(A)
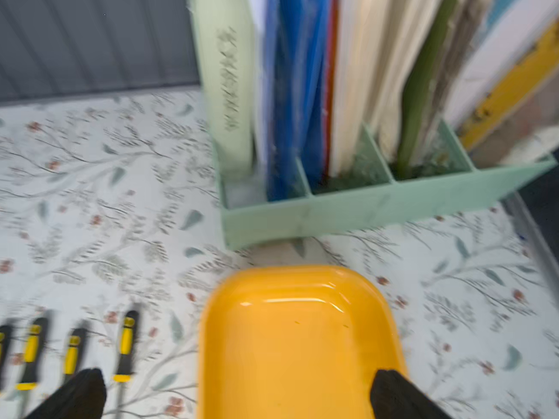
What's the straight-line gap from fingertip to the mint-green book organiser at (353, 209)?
24.2 centimetres
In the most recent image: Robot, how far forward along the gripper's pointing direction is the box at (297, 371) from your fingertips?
13.0 centimetres
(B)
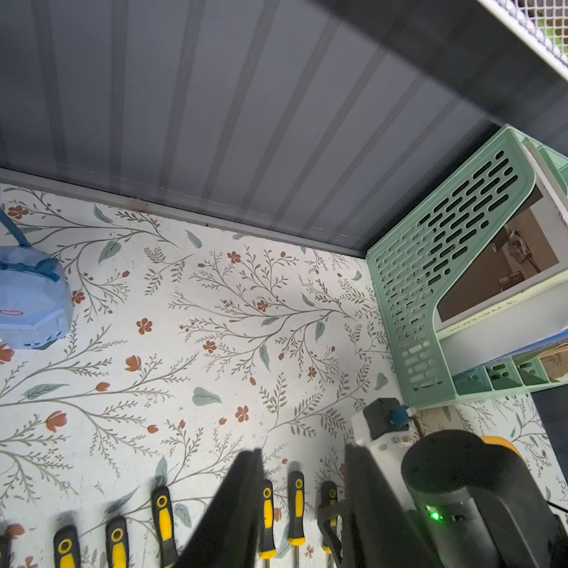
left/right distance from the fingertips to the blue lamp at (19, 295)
Left 20.3 centimetres
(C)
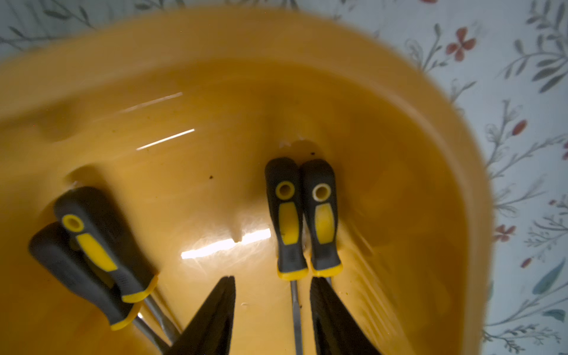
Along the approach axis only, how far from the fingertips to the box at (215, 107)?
2.7 centimetres
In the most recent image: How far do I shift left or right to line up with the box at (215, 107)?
Left 2.7 centimetres
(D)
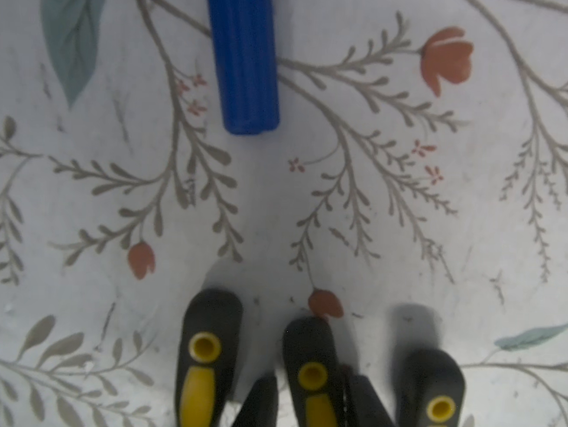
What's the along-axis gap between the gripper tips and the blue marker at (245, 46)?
1.2 centimetres
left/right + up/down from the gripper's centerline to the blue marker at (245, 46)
Left 1.4 centimetres, up 9.2 centimetres
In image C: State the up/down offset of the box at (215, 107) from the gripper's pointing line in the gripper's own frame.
Up 7.3 centimetres
